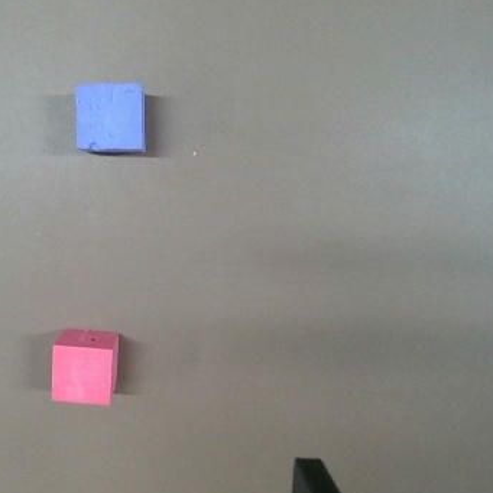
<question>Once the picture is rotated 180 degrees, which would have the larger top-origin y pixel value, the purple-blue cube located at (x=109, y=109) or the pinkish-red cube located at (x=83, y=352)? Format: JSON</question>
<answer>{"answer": "the purple-blue cube"}</answer>
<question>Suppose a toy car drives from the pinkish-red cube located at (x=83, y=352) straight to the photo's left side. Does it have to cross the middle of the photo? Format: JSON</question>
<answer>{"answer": "no"}</answer>
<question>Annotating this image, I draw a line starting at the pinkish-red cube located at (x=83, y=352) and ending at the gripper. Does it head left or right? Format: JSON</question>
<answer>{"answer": "right"}</answer>
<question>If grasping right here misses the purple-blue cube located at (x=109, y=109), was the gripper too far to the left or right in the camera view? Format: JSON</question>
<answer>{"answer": "right"}</answer>
